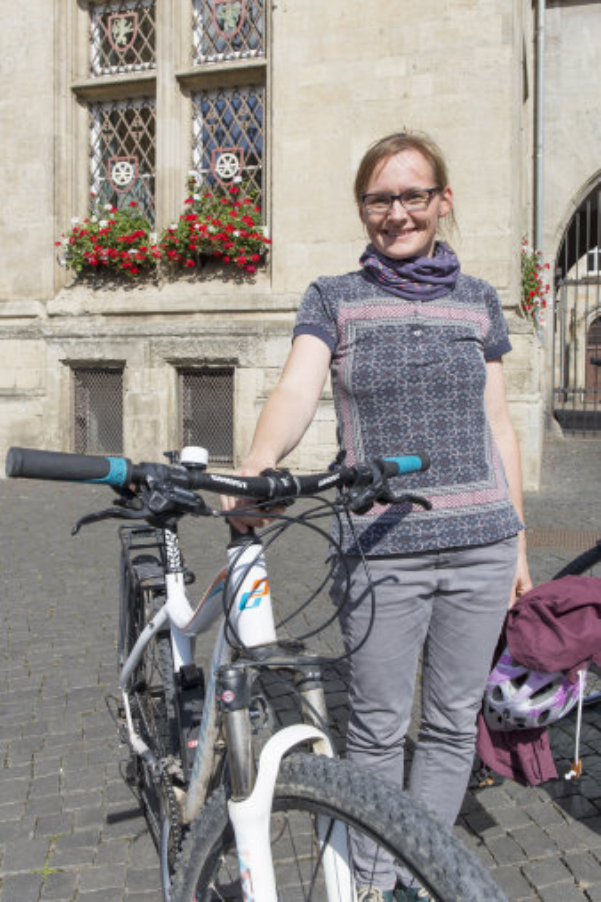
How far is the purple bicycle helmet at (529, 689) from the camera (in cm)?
259.8
